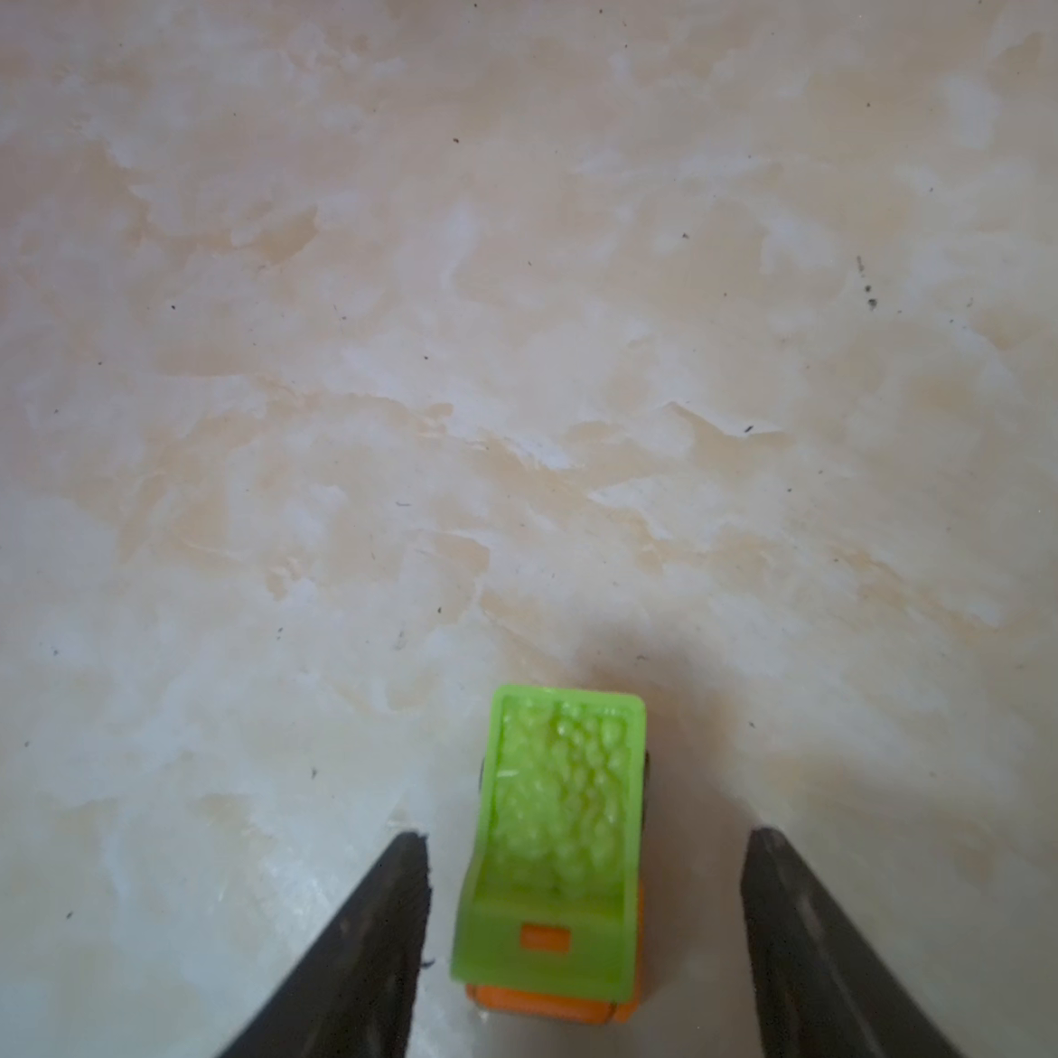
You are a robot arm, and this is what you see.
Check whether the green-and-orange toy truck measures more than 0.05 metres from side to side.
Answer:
Nope
